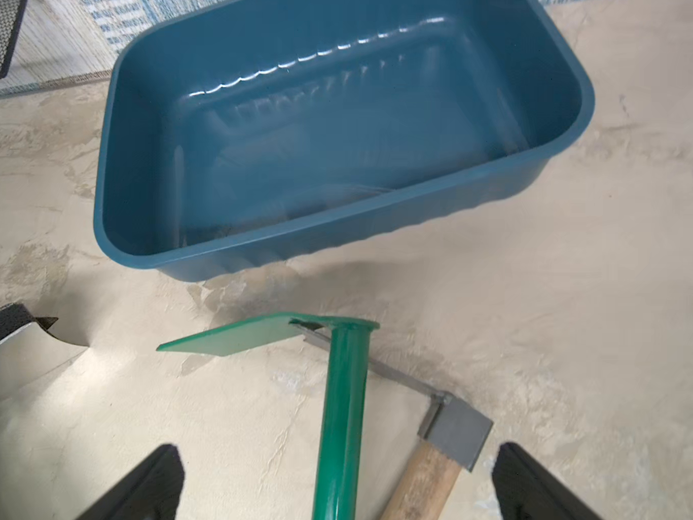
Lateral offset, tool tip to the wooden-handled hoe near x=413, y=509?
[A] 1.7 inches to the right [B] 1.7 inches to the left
A

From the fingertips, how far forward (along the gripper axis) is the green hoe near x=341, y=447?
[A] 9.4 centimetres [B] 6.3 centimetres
B

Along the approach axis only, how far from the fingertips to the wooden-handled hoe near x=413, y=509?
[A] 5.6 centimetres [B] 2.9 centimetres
A

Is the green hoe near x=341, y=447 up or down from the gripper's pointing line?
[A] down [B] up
A

